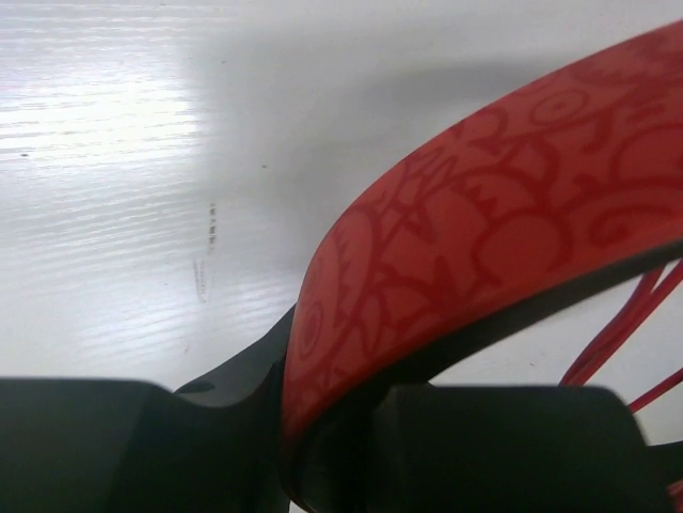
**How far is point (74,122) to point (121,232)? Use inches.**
Estimated: 1.9 in.

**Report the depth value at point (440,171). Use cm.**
Maybe 7.8 cm.

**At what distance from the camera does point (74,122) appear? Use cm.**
The camera is 17.2 cm from point (74,122).

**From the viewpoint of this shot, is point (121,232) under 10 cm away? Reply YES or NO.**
NO

